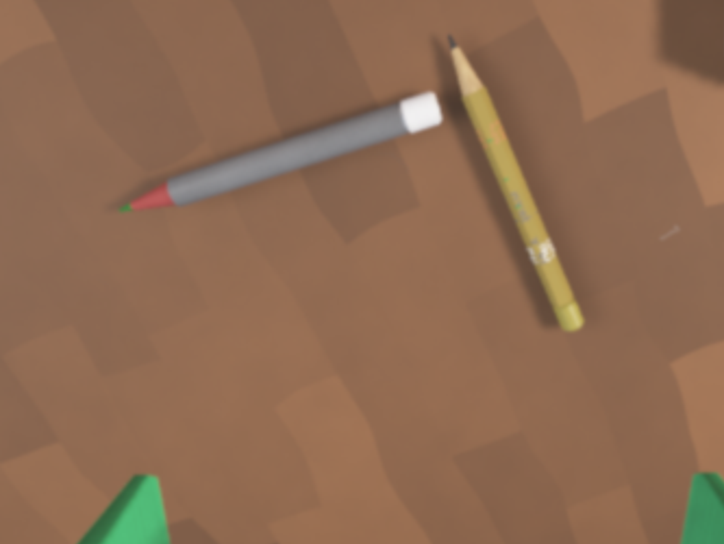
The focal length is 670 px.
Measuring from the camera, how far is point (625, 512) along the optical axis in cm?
23.0

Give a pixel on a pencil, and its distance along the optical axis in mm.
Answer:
[516,192], 195 mm

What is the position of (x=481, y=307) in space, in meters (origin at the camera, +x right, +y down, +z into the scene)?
(0.039, 0.012, 0.214)

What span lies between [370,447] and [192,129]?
120 mm

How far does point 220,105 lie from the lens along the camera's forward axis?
20.6cm

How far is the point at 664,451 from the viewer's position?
22.1 centimetres

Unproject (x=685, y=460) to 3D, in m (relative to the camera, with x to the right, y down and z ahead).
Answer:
(0.113, 0.066, 0.220)

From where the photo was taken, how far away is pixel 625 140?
0.193 metres

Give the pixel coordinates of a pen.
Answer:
[294,153]

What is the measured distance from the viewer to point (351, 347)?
0.734 ft

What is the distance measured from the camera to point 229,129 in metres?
0.207

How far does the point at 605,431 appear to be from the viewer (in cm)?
22.1

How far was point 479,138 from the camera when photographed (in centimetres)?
19.8
